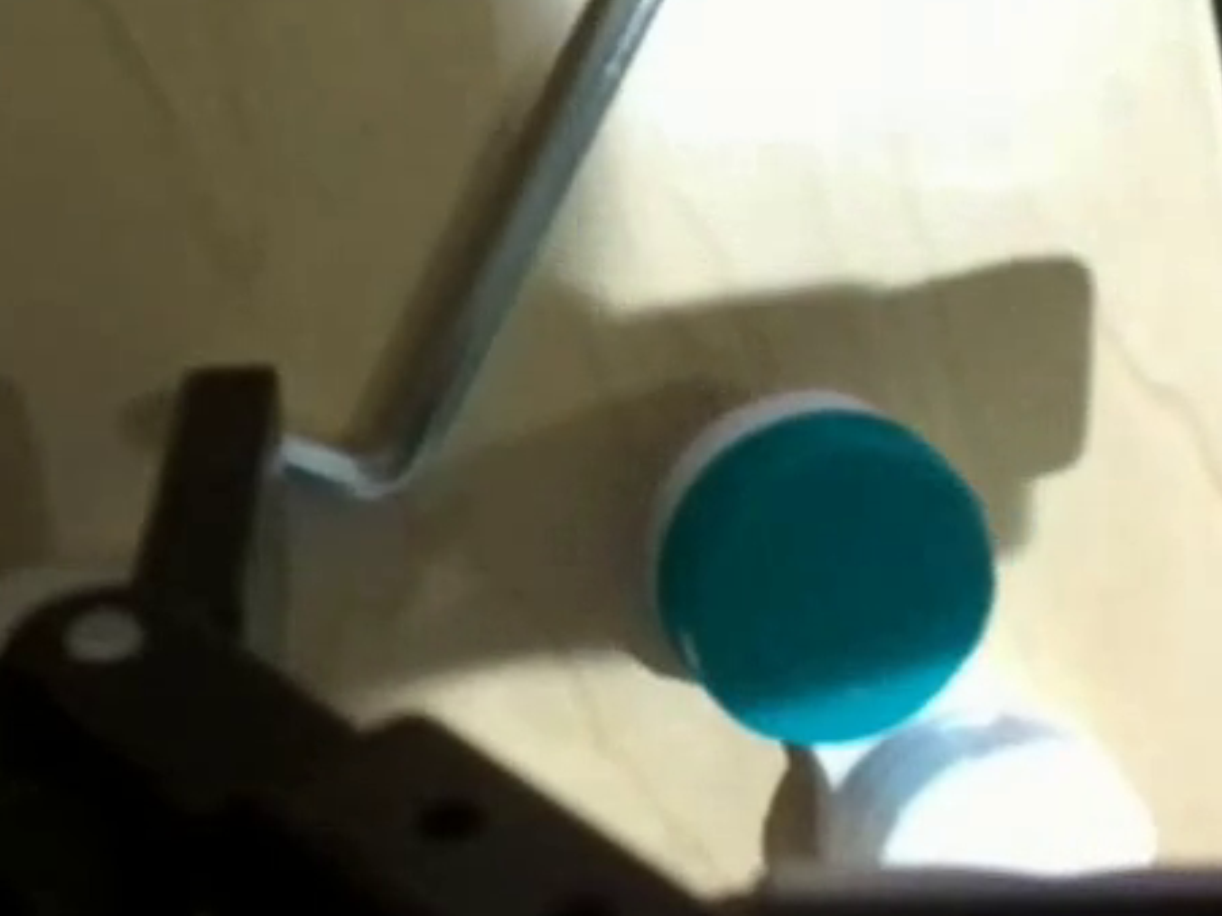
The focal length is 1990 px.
(1) A person facing toward the camera: which side of the teal cap at (827, 570) is the metal hex key at (502, 245) on for them, right or left?
Solution: right
(2) For a person standing opposite the camera and facing it, which side of the teal cap at (827, 570) is the metal hex key at (502, 245) on from their point of view, right or left?
Solution: right
